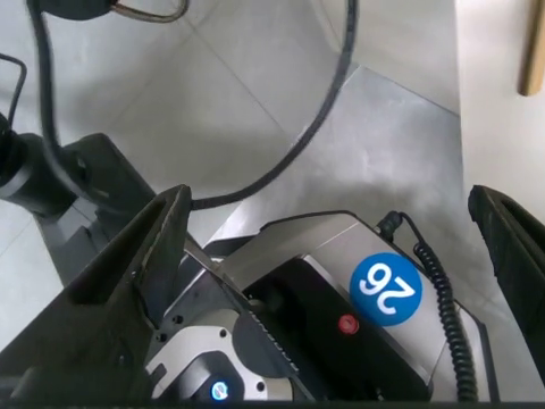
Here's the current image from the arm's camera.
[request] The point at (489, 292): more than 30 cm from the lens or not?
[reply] Yes.
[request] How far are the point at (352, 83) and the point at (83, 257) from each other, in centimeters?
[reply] 71.5 cm.
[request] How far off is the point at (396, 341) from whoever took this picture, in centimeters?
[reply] 46.7 cm.
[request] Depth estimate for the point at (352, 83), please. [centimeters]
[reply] 89.3 cm.
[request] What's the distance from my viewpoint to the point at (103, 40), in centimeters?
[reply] 57.5 cm.
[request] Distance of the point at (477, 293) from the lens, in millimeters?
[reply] 648 mm.
